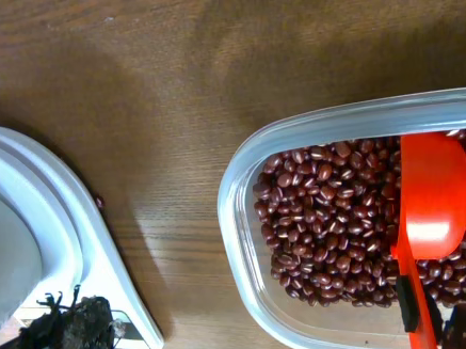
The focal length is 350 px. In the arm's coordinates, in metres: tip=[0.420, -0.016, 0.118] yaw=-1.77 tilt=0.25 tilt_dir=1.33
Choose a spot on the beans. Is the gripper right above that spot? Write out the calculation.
Beans: pixel (318, 223)
Spot straight below the gripper: (325, 203)
Error right in the image ≈ -0.003 m
Error up in the image ≈ -0.011 m
Image right, in the arm's axes = (cos(yaw), sin(yaw)) = (cos(-1.77), sin(-1.77)) = (-0.198, -0.980)
Image up, in the arm's axes = (-sin(yaw), cos(yaw)) = (0.980, -0.198)
Move = error right × image right + error up × image up = -0.003 × (-0.198, -0.980) + (-0.011) × (0.980, -0.198) = (-0.010, 0.005) m
New position = tip + move = (0.420, -0.016) + (-0.010, 0.005) = (0.410, -0.011) m
Distance to move = √((-0.010)² + 0.005²) = 0.011 m
Lined up (within 0.02 m)? 0.011 < 0.02, so yes
